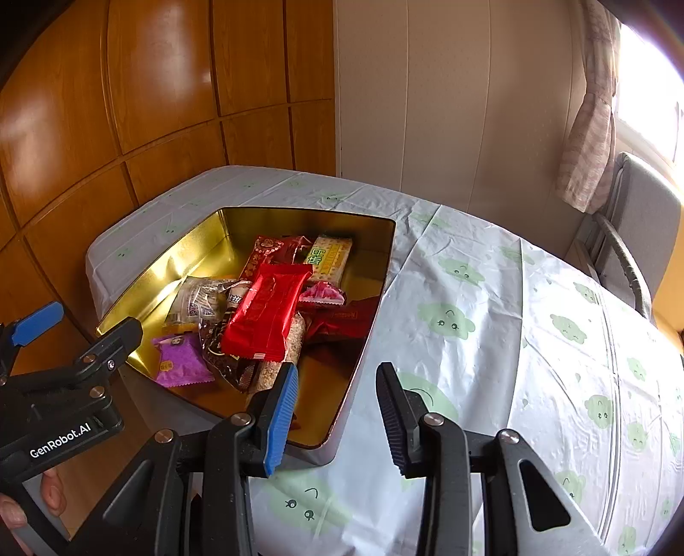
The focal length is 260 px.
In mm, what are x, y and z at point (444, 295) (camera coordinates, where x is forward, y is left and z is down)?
(284, -125, -4)

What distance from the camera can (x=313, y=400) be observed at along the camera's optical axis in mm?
202

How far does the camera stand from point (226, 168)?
71.3 centimetres

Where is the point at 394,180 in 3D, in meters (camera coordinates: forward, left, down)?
(1.329, -0.324, -0.658)

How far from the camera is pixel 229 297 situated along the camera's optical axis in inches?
9.50

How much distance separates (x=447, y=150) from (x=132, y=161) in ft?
4.288

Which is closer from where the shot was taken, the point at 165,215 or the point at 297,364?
the point at 297,364

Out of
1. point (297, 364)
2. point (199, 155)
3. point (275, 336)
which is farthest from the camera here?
point (199, 155)

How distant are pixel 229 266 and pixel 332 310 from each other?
19.2cm

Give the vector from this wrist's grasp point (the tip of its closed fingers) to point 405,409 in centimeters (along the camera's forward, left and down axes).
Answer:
(-5.0, -2.2, 0.0)

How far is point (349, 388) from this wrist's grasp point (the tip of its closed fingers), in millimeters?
30

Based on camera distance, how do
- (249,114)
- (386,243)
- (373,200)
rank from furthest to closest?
(249,114)
(373,200)
(386,243)

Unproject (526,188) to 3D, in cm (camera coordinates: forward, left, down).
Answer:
(92.3, -90.4, -52.2)

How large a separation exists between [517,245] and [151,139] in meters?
0.974

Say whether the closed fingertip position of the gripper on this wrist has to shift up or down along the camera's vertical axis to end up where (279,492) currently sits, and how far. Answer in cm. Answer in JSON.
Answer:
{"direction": "down", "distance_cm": 10.1}

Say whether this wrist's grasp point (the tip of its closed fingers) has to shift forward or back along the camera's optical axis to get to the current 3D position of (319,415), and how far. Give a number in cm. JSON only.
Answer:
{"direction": "forward", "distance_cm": 6.3}

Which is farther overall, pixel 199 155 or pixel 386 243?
pixel 199 155

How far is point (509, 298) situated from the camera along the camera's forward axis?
28.1 cm

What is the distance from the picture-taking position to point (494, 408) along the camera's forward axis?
7.32 inches

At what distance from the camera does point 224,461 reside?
54mm

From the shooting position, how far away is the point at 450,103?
886 millimetres

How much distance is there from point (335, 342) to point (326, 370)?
29 mm

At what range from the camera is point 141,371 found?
21.7 cm

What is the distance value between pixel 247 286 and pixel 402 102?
1.290 m

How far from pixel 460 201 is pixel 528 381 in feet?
4.053

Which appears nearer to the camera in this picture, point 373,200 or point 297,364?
point 297,364

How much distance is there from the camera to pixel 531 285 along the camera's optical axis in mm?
298
